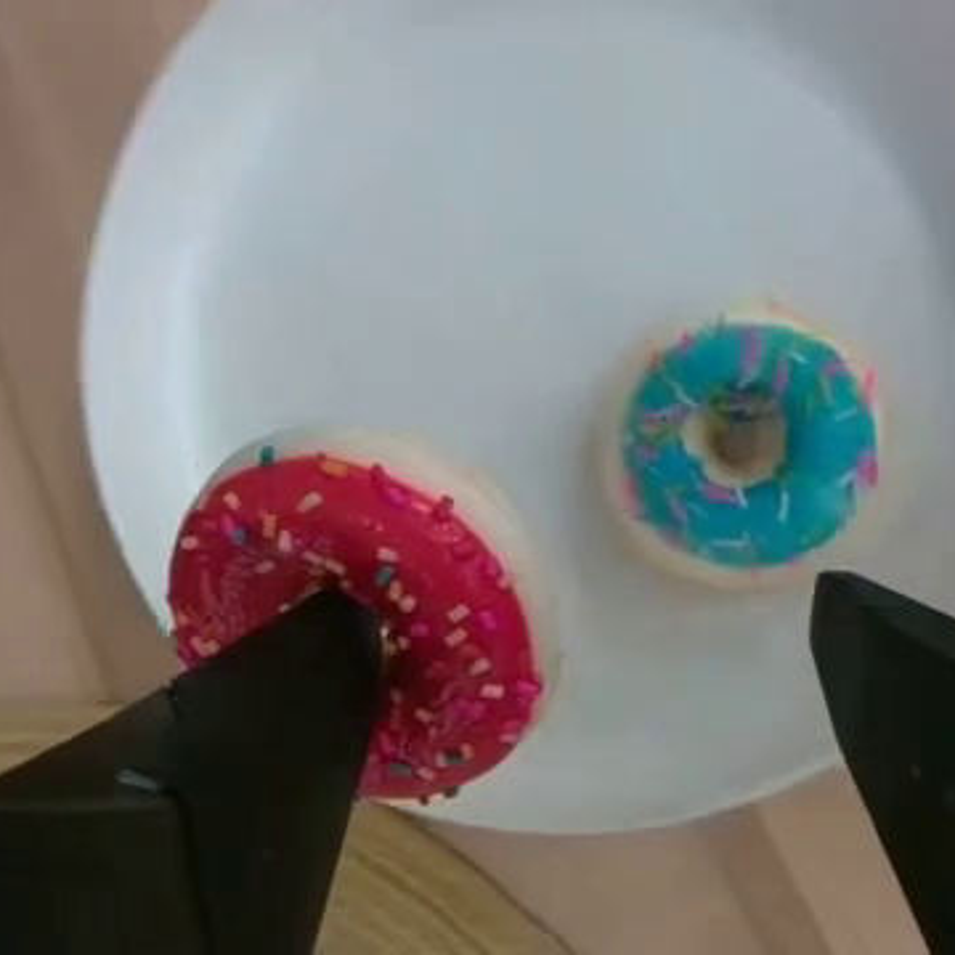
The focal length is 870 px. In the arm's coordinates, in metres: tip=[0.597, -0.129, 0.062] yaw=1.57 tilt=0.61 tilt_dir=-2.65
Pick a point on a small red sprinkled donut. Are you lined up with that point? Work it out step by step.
Small red sprinkled donut: at (452, 606)
Going straight down, the gripper lands at: (682, 621)
Error right in the image ≈ -0.013 m
Error up in the image ≈ 0.001 m
Image right, in the arm's axes = (cos(yaw), sin(yaw)) = (cos(1.57), sin(1.57)) = (0.001, 1.000)
Image up, in the arm's axes = (-sin(yaw), cos(yaw)) = (-1.000, 0.001)
Move = error right × image right + error up × image up = -0.013 × (0.001, 1.000) + 0.001 × (-1.000, 0.001) = (-0.001, -0.013) m
New position = tip + move = (0.597, -0.129) + (-0.001, -0.013) = (0.596, -0.142) m
Distance to move = √((-0.001)² + (-0.013)²) = 0.013 m
Lined up (within 0.02 m)? 0.013 < 0.02, so yes
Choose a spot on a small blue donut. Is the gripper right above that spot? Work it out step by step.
Small blue donut: at (752, 444)
Going straight down, the gripper lands at: (682, 621)
Error right in the image ≈ 0.015 m
Error up in the image ≈ 0.030 m
Image right, in the arm's axes = (cos(yaw), sin(yaw)) = (cos(1.57), sin(1.57)) = (0.001, 1.000)
Image up, in the arm's axes = (-sin(yaw), cos(yaw)) = (-1.000, 0.001)
Move = error right × image right + error up × image up = 0.015 × (0.001, 1.000) + 0.030 × (-1.000, 0.001) = (-0.030, 0.015) m
New position = tip + move = (0.597, -0.129) + (-0.030, 0.015) = (0.567, -0.114) m
Distance to move = √((-0.030)² + 0.015²) = 0.034 m
Lined up (within 0.02 m)? 0.034 ≥ 0.02, so no
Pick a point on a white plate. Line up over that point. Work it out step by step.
White plate: at (486, 163)
Going straight down, the gripper lands at: (682, 621)
Error right in the image ≈ -0.039 m
Error up in the image ≈ 0.097 m
Image right, in the arm's axes = (cos(yaw), sin(yaw)) = (cos(1.57), sin(1.57)) = (0.001, 1.000)
Image up, in the arm's axes = (-sin(yaw), cos(yaw)) = (-1.000, 0.001)
Move = error right × image right + error up × image up = -0.039 × (0.001, 1.000) + 0.097 × (-1.000, 0.001) = (-0.097, -0.039) m
New position = tip + move = (0.597, -0.129) + (-0.097, -0.039) = (0.500, -0.168) m
Distance to move = √((-0.097)² + (-0.039)²) = 0.105 m
Lined up to begin with (within 0.02 m)? 0.105 ≥ 0.02, so no
